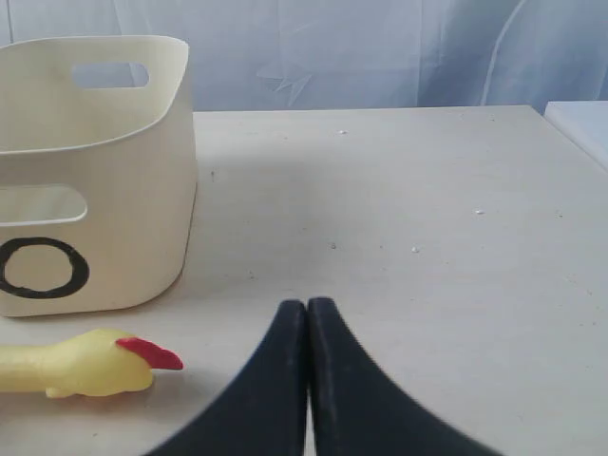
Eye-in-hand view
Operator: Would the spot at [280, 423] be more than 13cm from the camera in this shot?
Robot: no
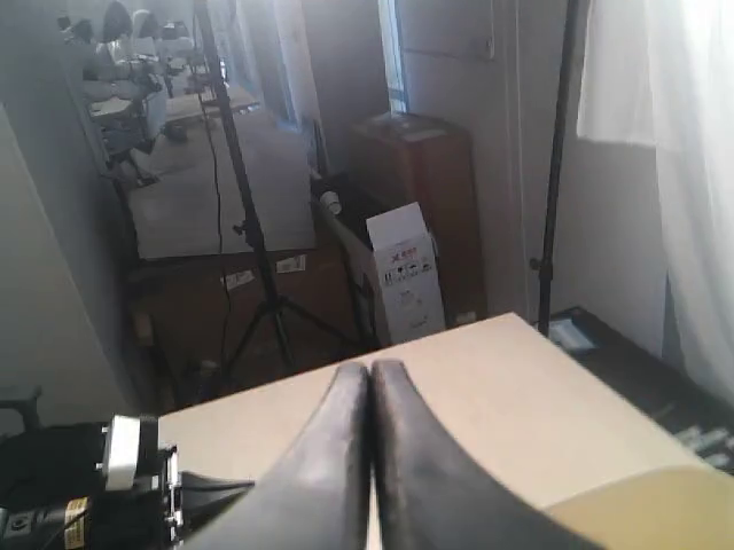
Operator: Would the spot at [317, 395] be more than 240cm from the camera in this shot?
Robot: no
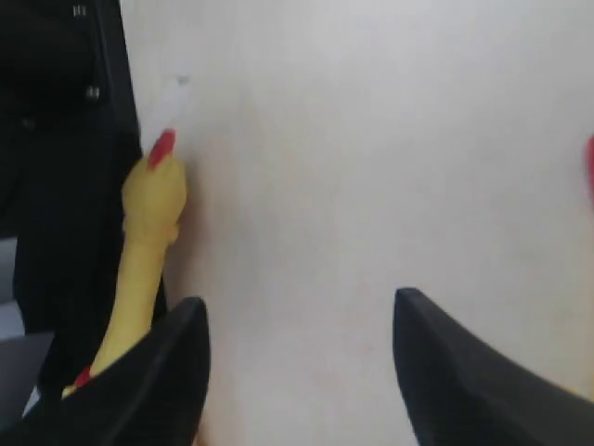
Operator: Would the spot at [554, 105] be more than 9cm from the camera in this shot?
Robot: yes
